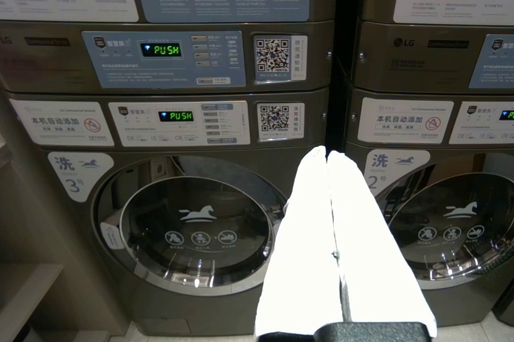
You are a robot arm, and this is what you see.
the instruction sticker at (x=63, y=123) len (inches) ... 7.2
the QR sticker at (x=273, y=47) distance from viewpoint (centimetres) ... 61.1
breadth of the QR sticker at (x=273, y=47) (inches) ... 2.5
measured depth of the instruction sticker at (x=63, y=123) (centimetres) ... 69.1
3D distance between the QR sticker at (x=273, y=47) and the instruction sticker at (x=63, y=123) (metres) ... 0.475
